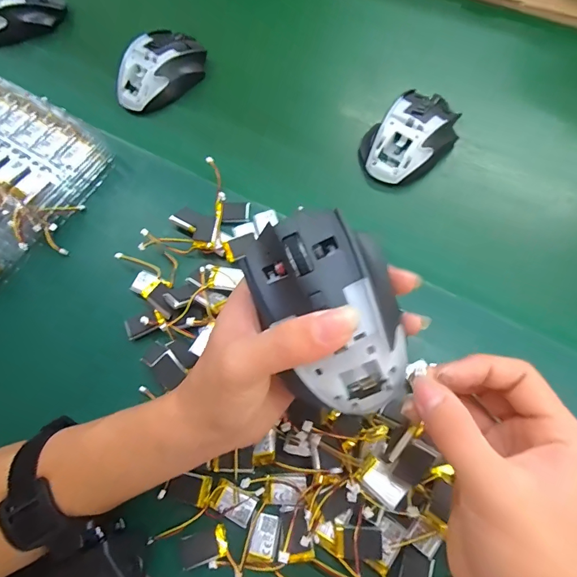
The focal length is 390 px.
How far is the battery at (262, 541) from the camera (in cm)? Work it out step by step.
Edges: (268, 513), (259, 563)
Real size ≈ 3.5 cm
Size in pixels = √((268 − 259)² + (563 − 513)²) = 51 px
Depth = focal length × real size / size in pixels = 390 × 3.5 / 51 = 26.8 cm
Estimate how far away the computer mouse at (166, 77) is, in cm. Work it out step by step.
Edges: (117, 73), (205, 73)
Real size ≈ 9.9 cm
Size in pixels = 205 − 117 = 88 px
Depth = focal length × real size / size in pixels = 390 × 9.9 / 88 = 43.9 cm
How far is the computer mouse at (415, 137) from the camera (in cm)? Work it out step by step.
Edges: (445, 100), (373, 181)
Real size ≈ 10.9 cm
Size in pixels = √((445 − 373)² + (181 − 100)²) = 108 px
Depth = focal length × real size / size in pixels = 390 × 10.9 / 108 = 39.4 cm
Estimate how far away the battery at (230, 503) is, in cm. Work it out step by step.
Edges: (212, 492), (252, 514)
Real size ≈ 3.3 cm
Size in pixels = √((252 − 212)² + (514 − 492)²) = 46 px
Depth = focal length × real size / size in pixels = 390 × 3.3 / 46 = 28.0 cm
